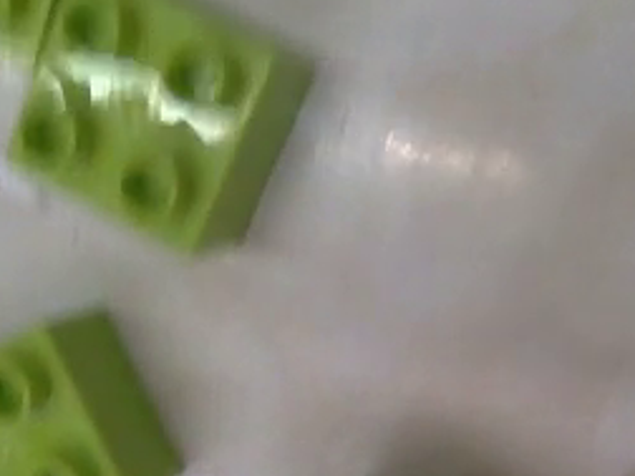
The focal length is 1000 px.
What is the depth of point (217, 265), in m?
0.159
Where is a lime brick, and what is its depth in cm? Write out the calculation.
Position in the image: (165, 104)
Endpoints: (44, 57), (271, 167)
Size in the image = √((271 − 44)² + (167 − 57)²) = 252 px
Physical size ≈ 3.5 cm
Distance from the camera = focal length × physical size / size in the image = 1000 × 3.5 / 252 = 13.9 cm
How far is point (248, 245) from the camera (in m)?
0.158
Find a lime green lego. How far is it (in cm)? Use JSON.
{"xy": [36, 442], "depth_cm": 14.8}
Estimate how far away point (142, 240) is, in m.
0.160
